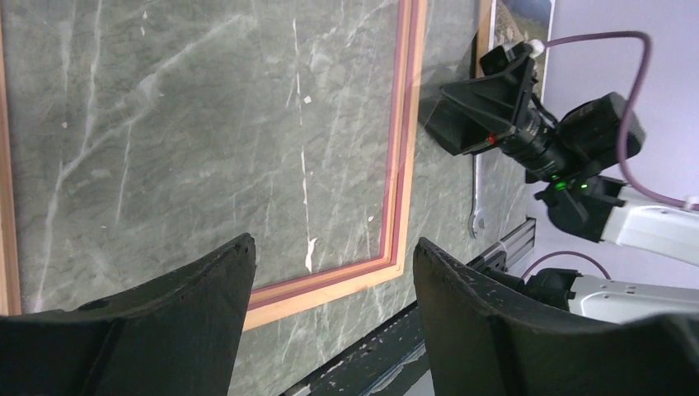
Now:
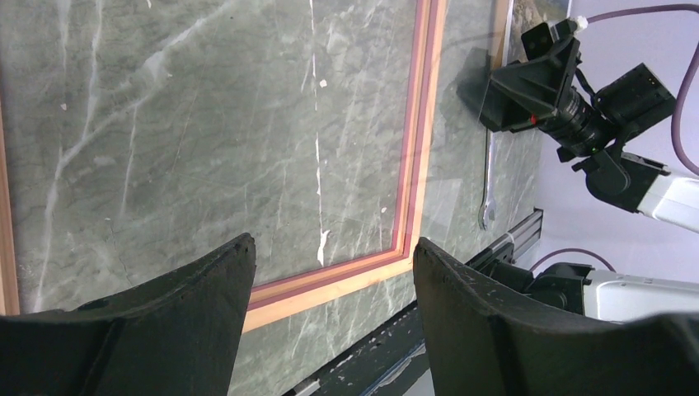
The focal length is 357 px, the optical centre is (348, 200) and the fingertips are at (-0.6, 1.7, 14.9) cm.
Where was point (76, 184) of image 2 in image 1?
[75, 195]
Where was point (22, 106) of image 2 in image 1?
[27, 125]
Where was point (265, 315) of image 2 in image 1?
[255, 319]
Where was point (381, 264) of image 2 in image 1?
[369, 271]
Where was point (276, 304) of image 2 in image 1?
[265, 307]
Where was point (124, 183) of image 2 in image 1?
[119, 194]
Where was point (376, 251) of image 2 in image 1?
[364, 258]
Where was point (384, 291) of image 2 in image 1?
[373, 298]
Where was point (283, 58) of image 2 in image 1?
[269, 77]
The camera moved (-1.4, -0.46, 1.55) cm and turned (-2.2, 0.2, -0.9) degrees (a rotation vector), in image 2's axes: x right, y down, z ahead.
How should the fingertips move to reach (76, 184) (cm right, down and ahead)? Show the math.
In image 1: (75, 195)
Lens distortion: small
With the camera's turn undone = (75, 195) rotated by (2.2, -0.2, 0.9) degrees = (73, 177)
Shift in y = 177 - 184 = -7 px, too small to triangulate
Estimated depth ≈ 17.3 cm
Right of the camera ≈ -13.4 cm
Down from the camera ≈ -0.8 cm
From the fingertips = (right, down, depth) - fingertips = (-13.4, -0.8, 17.3) - (-0.6, 1.7, 14.9) = (-12.8, -2.5, 2.4) cm
If I closed now, would that point be between the fingertips? no
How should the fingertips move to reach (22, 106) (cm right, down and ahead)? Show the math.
In image 1: (27, 125)
Lens distortion: small
With the camera's turn undone = (27, 125) rotated by (2.2, -0.2, 0.9) degrees = (23, 105)
Shift in x = 23 - 22 = 1 px, too small to triangulate
Estimated depth ≈ 15.5 cm
Right of the camera = (x - centre x) · depth / focal length = (22 - 348) · 15.5 / 357 = -14.2 cm
Down from the camera = (y - centre y) · depth / focal length = (106 - 200) · 15.5 / 357 = -4.1 cm
From the fingertips = (right, down, depth) - fingertips = (-14.2, -4.1, 15.5) - (-0.6, 1.7, 14.9) = (-13.6, -5.8, 0.6) cm
If I closed now, would that point be between the fingertips? no
